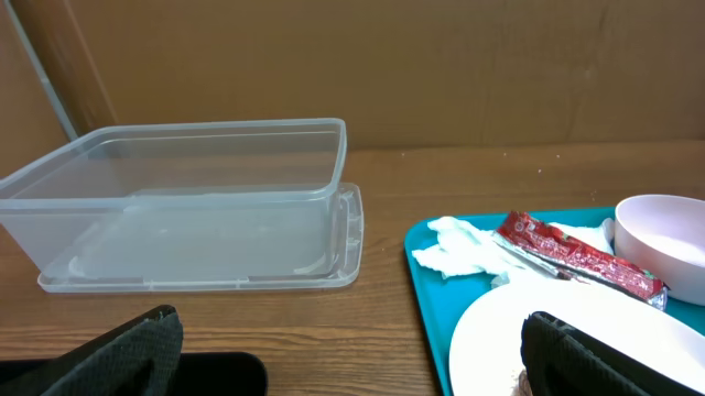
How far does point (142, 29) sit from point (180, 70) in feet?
0.26

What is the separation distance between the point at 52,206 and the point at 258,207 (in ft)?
0.57

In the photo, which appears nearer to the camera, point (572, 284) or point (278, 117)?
point (572, 284)

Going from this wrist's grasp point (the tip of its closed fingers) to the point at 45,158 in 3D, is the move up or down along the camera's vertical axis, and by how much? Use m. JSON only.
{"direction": "up", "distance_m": 0.075}

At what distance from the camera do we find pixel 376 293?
32.9cm

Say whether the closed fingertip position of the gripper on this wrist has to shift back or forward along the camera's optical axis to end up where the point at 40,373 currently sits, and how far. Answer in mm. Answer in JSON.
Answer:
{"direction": "back", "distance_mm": 36}

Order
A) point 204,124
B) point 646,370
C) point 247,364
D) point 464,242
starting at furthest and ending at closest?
point 204,124 > point 464,242 > point 247,364 > point 646,370

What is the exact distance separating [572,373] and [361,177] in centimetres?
46.0

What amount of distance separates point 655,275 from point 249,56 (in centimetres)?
57.5

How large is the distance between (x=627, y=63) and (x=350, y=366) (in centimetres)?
59.9

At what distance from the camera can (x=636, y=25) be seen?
511 millimetres

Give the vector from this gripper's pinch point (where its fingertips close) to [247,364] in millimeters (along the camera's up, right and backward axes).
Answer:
(-78, -72, -145)

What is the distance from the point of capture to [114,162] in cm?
46.0

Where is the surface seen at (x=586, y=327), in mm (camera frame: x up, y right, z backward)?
(-96, 174, -266)

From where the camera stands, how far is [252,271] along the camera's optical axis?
13.64 inches

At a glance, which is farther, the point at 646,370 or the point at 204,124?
the point at 204,124

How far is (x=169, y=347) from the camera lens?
0.09 meters

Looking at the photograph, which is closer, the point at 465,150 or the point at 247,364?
the point at 247,364

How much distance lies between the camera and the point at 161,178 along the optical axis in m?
0.48

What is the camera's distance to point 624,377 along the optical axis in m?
0.06

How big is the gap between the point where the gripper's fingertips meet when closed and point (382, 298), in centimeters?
23.5

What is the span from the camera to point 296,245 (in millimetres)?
332

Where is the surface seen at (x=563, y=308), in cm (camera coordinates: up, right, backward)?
(-8.6, 16.3, -27.7)

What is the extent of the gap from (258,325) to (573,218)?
0.35 m

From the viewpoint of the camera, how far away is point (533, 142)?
60.7 centimetres

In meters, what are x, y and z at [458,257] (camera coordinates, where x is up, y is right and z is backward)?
(-0.056, 0.098, -0.337)

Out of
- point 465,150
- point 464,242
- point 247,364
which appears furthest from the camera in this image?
point 465,150
